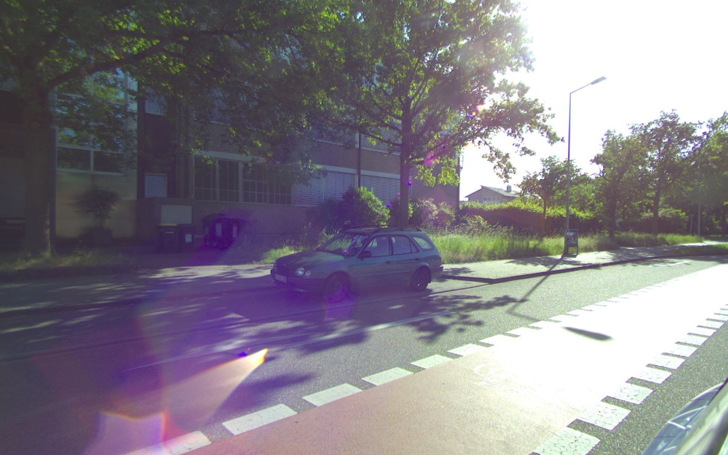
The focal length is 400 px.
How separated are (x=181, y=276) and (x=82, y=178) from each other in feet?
33.0

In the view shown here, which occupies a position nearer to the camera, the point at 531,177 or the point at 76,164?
the point at 76,164

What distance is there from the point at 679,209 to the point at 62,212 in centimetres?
6865

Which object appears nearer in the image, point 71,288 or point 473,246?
point 71,288

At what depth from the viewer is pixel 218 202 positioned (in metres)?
19.5

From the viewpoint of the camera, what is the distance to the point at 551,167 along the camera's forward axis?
25.7 m

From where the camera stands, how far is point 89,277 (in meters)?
8.55

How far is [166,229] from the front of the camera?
1422cm

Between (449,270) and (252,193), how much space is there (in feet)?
52.1

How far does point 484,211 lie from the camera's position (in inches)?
1186

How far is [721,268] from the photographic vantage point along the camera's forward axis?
47.5ft

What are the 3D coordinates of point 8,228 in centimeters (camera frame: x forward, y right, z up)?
(1290, -1162, -3)

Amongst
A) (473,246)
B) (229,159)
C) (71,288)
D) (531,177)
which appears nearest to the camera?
(71,288)

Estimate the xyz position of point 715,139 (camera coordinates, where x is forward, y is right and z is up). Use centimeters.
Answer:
(3108, 2757, 663)

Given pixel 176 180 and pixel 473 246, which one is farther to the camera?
pixel 176 180

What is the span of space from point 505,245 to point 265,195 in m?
12.5

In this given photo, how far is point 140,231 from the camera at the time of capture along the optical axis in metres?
16.4

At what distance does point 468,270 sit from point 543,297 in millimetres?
3674

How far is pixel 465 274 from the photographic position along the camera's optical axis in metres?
11.4

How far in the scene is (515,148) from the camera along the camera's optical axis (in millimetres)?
16258

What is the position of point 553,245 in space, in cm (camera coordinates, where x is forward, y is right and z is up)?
(2015, 962, -85)

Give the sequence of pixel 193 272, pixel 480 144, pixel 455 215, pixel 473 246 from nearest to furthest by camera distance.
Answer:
pixel 193 272 → pixel 473 246 → pixel 480 144 → pixel 455 215

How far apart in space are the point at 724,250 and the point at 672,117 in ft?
55.6
